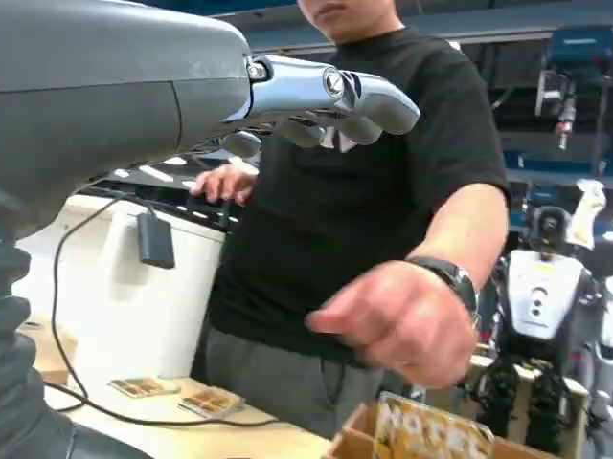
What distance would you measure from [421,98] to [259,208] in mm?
289

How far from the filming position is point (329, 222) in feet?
1.950

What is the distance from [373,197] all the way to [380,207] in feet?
0.056

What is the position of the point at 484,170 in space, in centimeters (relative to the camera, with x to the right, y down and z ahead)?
(20.2, -6.7, 47.4)

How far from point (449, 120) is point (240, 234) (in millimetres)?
350

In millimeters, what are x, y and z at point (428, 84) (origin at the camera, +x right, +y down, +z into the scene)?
(158, -188, 539)

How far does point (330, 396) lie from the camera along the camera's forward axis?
57.0cm

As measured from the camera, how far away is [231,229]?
2.247 ft

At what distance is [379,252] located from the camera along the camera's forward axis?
22.81 inches

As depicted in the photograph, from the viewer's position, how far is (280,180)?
64.6 centimetres

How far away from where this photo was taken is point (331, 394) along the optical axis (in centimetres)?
57.0

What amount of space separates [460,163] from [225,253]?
14.96 inches

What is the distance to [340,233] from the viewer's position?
0.588 m

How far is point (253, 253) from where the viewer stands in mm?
642

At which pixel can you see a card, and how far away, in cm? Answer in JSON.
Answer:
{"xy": [433, 434], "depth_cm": 18.7}
